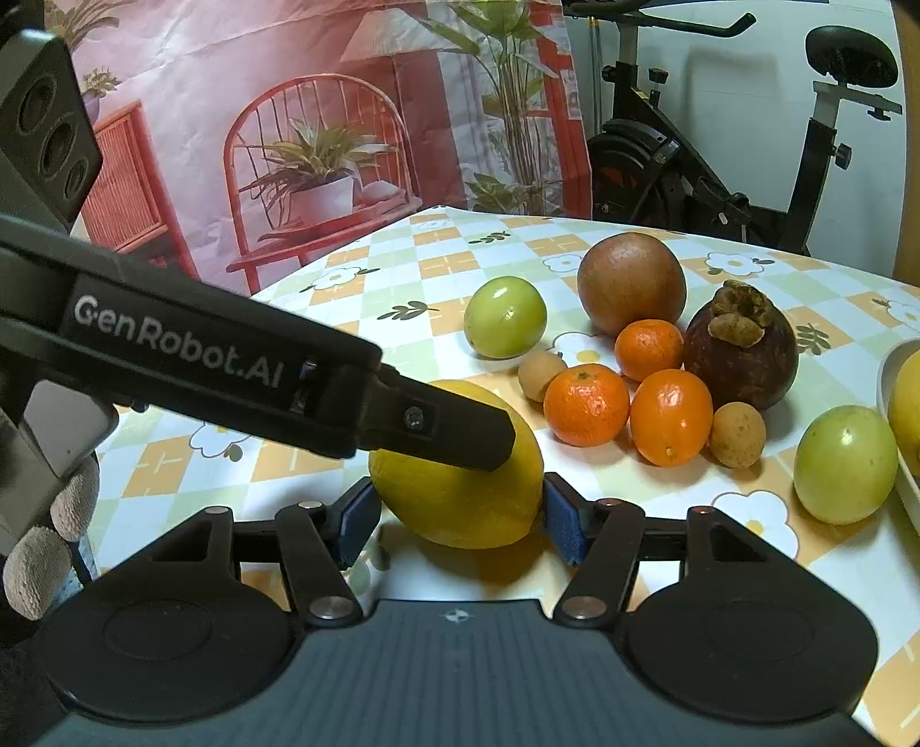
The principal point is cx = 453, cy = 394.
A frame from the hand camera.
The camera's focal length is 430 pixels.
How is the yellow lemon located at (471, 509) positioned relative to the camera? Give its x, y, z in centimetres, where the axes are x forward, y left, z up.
11.0, -0.5, -3.5
